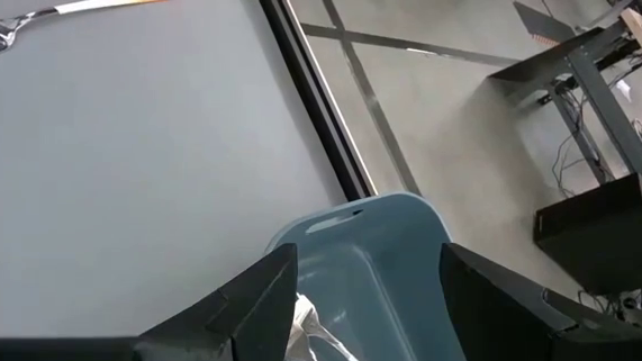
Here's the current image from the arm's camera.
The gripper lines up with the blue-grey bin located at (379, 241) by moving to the right.
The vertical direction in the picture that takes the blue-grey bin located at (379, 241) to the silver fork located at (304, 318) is down.
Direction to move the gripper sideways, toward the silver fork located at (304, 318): left.
